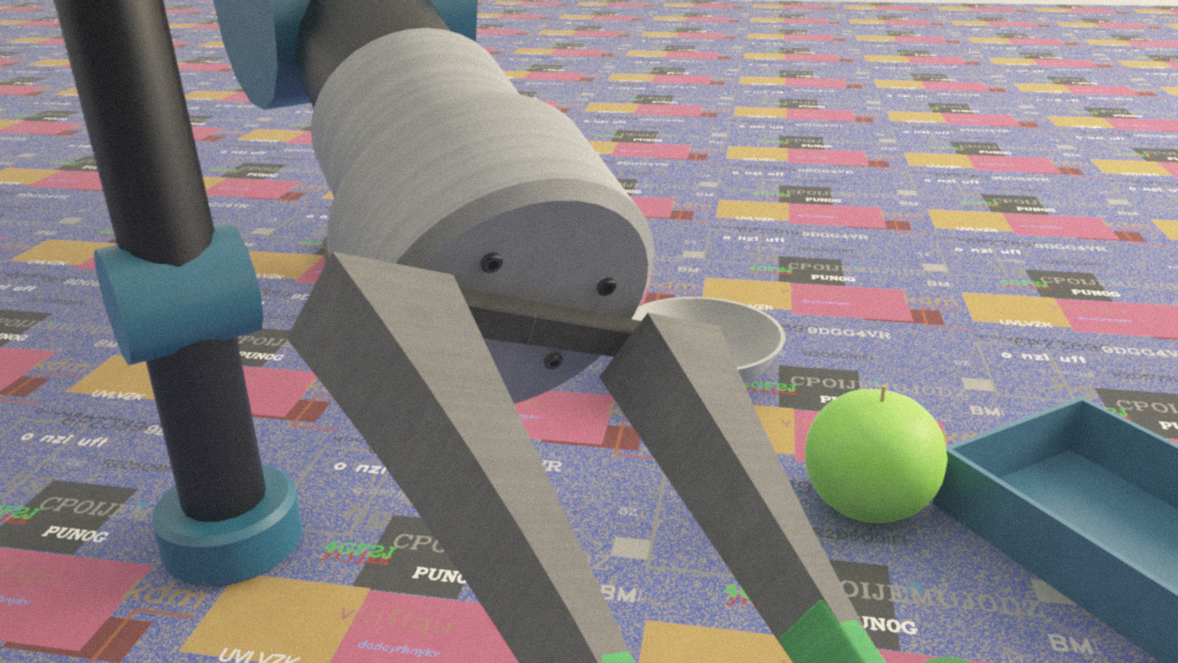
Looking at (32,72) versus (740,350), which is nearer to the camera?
(740,350)

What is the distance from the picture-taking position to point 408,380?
0.560 feet

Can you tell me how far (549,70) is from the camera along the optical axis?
1854 mm

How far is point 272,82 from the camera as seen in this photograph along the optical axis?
0.966ft

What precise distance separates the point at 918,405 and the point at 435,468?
473 millimetres

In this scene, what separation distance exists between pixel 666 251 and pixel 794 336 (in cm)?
21.9

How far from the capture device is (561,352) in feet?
0.795

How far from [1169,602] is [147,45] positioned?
56.2 centimetres

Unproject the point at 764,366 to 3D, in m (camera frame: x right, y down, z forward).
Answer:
(0.129, 0.026, 0.713)

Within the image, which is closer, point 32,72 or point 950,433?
point 950,433

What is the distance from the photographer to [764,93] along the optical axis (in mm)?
1654

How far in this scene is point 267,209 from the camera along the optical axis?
114.0cm

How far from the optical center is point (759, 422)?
22.8 centimetres

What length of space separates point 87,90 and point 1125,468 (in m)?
0.639

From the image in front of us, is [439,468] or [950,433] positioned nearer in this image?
[439,468]

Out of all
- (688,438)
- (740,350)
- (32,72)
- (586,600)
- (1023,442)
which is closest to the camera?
(586,600)

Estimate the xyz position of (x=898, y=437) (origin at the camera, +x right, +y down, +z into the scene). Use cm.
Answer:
(17.7, 6.1, 55.6)

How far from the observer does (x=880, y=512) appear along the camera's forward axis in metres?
0.566

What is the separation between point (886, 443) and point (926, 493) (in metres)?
0.041

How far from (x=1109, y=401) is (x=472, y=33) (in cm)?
60.8

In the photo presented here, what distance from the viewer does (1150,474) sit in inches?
24.07

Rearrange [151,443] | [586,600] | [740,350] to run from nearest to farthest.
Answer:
1. [586,600]
2. [151,443]
3. [740,350]

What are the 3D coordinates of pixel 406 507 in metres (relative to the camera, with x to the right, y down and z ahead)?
(-0.116, 0.112, 0.615)
